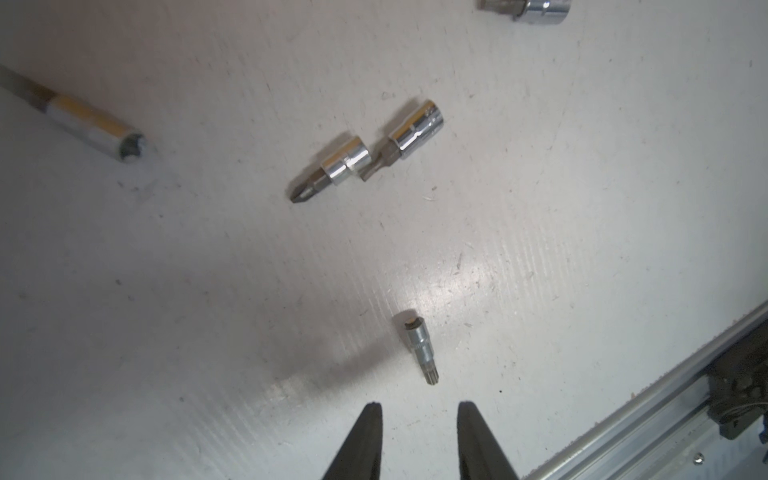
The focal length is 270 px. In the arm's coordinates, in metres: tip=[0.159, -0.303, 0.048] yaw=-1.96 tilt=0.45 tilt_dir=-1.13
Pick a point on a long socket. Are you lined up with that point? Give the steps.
Long socket: pixel (100, 124)
Where the gripper would land: (375, 355)
Gap right in the image: about -0.085 m
Gap up in the image: about 0.087 m
Image right, in the arm's axes = (cos(yaw), sin(yaw)) = (cos(-1.96), sin(-1.96)) = (-0.379, -0.925)
Image up, in the arm's axes = (-sin(yaw), cos(yaw)) = (0.925, -0.379)
Move = gap right * image right + gap up * image up = -0.085 * (-0.379, -0.925) + 0.087 * (0.925, -0.379) = (0.113, 0.046) m
Target = tip + move = (0.159, -0.303) + (0.113, 0.046) = (0.272, -0.257) m
Distance to move = sqrt(0.113^2 + 0.046^2) = 0.122 m
Lined up (within 0.02 m)? 0.122 >= 0.02, so no
